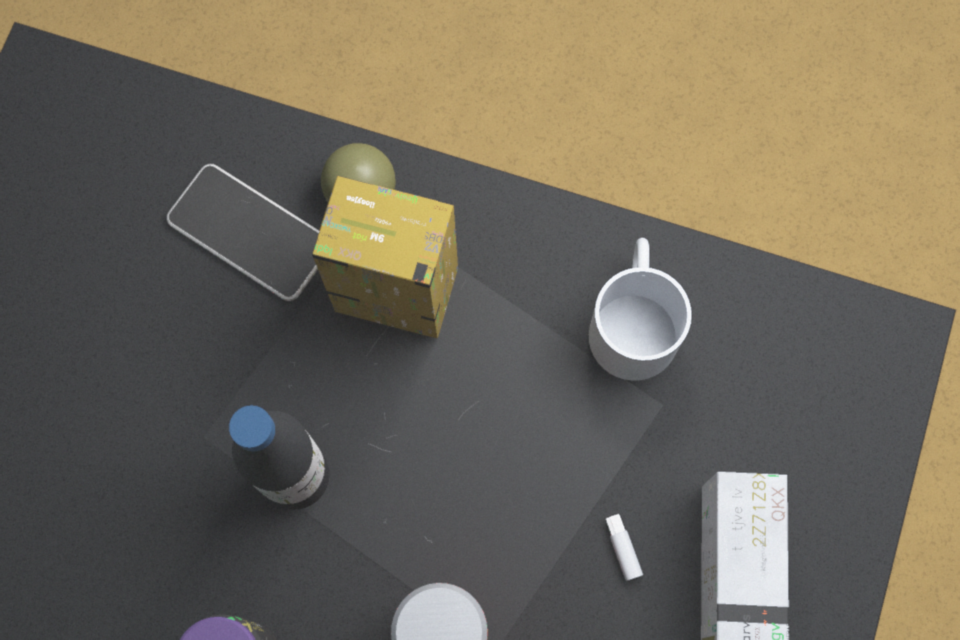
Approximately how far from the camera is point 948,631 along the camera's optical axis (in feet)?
6.786

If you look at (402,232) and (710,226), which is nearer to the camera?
(402,232)

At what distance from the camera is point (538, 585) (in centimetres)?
116.1

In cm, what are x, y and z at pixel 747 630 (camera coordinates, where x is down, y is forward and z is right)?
(24.4, 106.8, 21.0)

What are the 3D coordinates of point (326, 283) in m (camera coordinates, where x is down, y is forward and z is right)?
(-0.030, 1.136, -0.128)

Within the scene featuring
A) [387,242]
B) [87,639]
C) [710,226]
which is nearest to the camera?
[387,242]

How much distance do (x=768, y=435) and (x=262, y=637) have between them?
0.467 metres

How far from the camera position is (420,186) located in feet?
4.122

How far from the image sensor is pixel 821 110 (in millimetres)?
2292

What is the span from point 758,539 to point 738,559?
2.3 centimetres

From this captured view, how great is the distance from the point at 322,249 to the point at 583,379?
280 millimetres

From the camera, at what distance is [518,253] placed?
1.239 m

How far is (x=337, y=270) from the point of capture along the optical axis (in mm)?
1087

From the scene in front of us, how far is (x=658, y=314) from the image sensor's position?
1.218 meters

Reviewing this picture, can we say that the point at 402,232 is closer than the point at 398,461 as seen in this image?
Yes

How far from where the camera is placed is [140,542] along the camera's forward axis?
117.3 centimetres

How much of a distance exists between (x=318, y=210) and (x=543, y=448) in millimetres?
301

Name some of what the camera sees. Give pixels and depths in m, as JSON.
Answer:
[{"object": "box", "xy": [387, 256], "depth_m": 1.061}, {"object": "mug", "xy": [639, 320], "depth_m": 1.217}]
